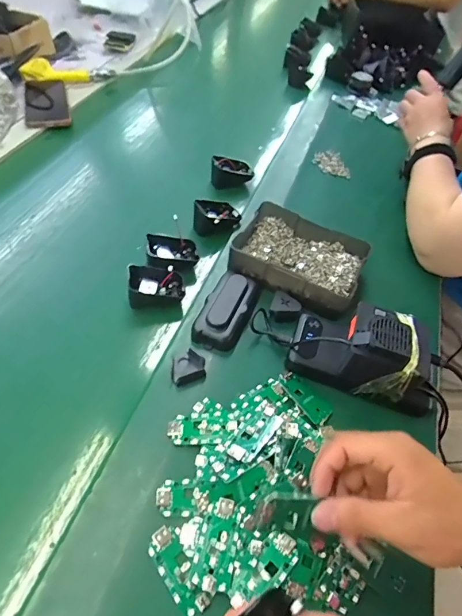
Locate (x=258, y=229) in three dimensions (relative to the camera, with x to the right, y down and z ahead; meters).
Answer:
(0.038, -0.107, 0.567)

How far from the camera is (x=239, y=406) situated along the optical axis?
16.19 inches

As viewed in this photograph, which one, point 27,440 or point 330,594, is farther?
point 27,440

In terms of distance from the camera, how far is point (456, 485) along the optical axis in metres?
0.269

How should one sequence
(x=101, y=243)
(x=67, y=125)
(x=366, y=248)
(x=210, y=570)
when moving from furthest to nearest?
(x=101, y=243)
(x=67, y=125)
(x=366, y=248)
(x=210, y=570)

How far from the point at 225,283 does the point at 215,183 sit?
9.54 inches

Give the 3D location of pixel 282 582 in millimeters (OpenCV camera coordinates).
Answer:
(40, 214, 318)

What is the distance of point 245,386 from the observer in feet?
1.434

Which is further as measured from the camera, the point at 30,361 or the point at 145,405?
the point at 30,361

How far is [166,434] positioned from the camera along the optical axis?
1.271 ft

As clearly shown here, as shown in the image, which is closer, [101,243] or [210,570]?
[210,570]

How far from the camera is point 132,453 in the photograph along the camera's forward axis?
1.232 ft

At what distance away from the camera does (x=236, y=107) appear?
42.64 inches

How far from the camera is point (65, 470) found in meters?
0.649

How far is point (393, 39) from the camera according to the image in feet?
3.543

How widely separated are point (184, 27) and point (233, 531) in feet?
3.552

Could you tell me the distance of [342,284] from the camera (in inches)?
20.10

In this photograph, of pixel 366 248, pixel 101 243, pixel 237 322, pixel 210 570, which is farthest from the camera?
pixel 101 243

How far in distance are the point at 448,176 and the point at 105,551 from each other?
610 millimetres

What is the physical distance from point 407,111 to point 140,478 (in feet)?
2.290

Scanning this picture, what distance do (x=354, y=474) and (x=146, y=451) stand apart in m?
0.184

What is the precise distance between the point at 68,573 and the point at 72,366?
1.344 feet

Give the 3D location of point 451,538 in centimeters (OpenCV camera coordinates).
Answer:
(14.1, 14.6, 26.1)
